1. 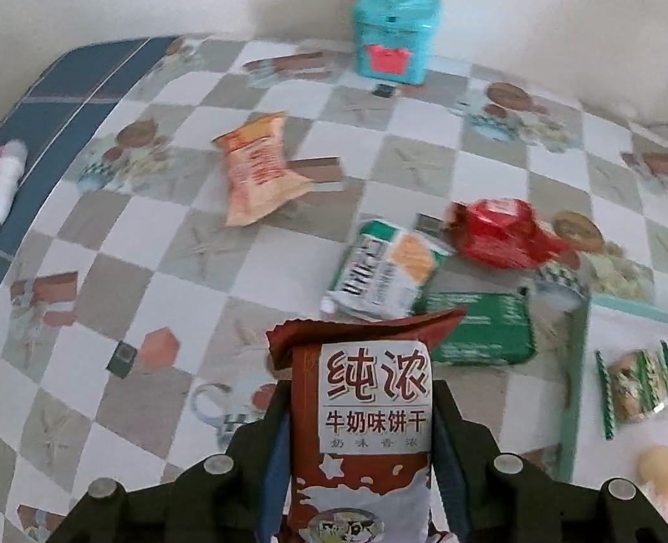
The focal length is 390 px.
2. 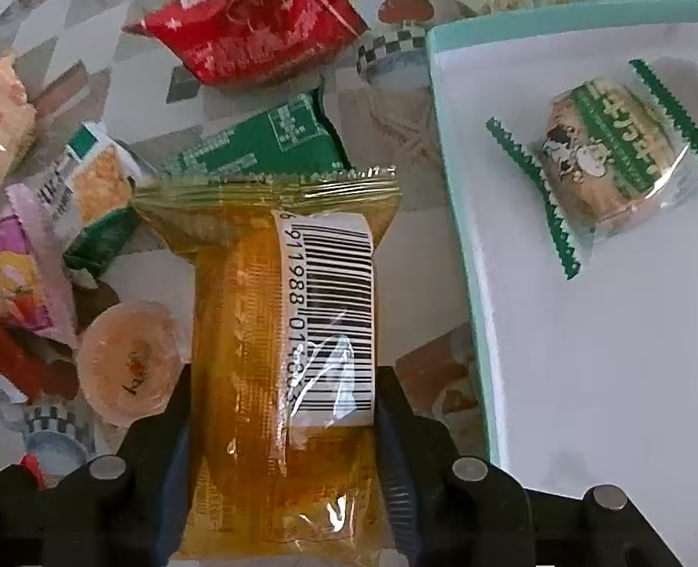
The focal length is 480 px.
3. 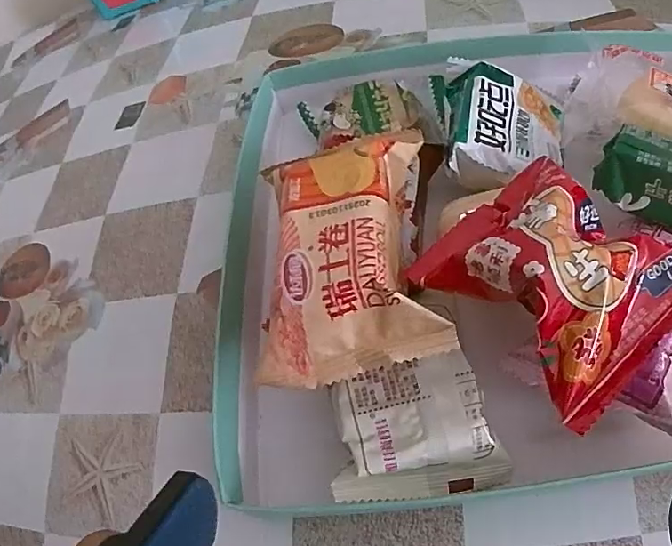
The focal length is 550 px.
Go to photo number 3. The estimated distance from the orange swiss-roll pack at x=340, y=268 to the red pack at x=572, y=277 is 6.9cm.
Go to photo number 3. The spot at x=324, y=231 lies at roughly 18.1cm from the camera.
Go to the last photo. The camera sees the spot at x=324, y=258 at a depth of 17.3cm.
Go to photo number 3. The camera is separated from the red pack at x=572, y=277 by 14.3cm.
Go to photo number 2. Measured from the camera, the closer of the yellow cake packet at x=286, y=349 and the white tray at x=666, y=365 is the yellow cake packet.
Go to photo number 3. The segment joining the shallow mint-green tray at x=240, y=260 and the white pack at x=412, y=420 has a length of 10.8cm.
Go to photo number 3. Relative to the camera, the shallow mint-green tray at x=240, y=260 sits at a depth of 24.5cm.
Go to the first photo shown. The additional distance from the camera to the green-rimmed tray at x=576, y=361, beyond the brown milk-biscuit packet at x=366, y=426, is 12.2cm.
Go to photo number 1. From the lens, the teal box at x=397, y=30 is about 31.1cm away.
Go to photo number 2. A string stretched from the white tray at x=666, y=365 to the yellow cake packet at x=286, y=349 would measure 13.5cm.
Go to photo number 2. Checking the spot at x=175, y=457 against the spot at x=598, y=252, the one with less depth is the spot at x=175, y=457.
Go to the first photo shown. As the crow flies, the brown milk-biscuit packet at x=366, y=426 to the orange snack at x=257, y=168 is 21.8cm.
